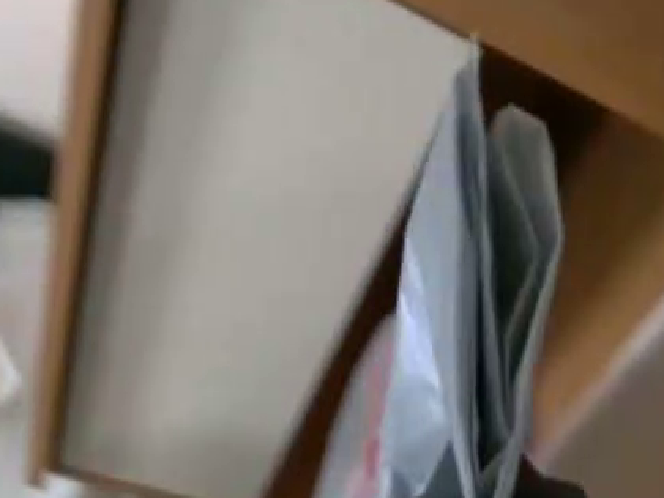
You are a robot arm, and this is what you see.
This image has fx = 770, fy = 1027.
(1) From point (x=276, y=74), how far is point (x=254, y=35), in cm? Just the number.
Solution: 1.8
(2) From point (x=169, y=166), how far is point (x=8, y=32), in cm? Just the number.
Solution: 44.0
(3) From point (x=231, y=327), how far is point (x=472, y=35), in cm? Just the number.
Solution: 20.2
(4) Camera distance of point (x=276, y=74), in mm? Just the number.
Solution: 356
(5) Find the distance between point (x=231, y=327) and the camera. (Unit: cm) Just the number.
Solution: 46.2
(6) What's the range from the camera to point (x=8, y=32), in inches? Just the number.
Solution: 29.8
